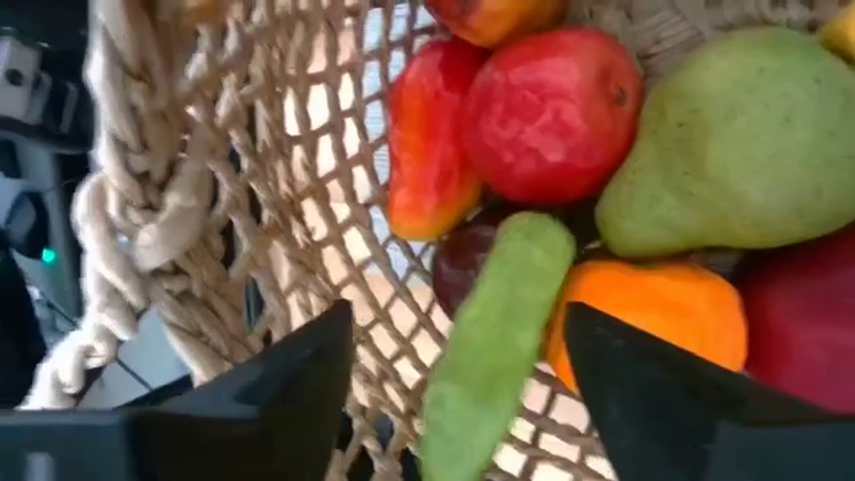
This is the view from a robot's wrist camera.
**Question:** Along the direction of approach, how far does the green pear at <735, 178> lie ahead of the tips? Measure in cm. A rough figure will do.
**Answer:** 4 cm

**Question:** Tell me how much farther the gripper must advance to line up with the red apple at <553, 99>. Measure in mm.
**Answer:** 84 mm

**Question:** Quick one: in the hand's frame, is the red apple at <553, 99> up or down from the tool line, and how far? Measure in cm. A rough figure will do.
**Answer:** Up: 5 cm

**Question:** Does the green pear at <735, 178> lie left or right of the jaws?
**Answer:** Right

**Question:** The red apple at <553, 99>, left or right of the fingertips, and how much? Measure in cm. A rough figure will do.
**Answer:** Right: 4 cm

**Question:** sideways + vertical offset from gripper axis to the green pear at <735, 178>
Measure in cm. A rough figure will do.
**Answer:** Right: 9 cm, up: 3 cm

